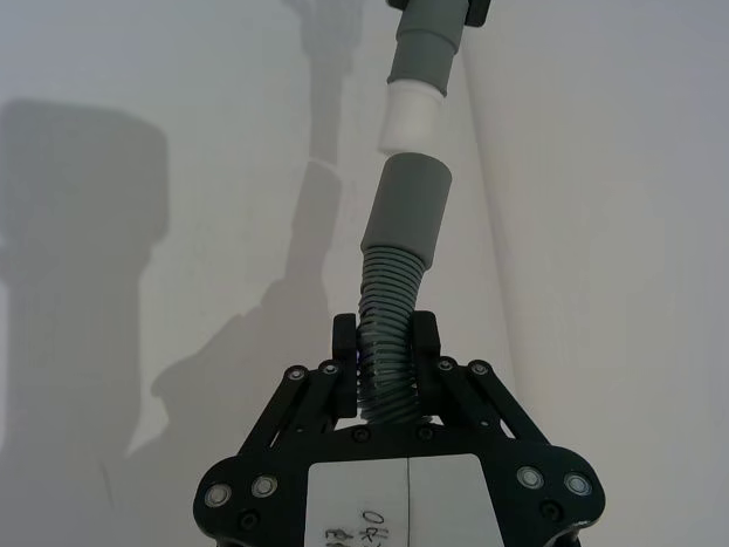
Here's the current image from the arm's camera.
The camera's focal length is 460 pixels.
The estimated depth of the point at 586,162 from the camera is 41.8 centimetres.
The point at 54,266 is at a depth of 16.0 centimetres.
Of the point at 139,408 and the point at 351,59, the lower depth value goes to the point at 139,408.
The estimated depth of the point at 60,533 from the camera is 15.2 centimetres.
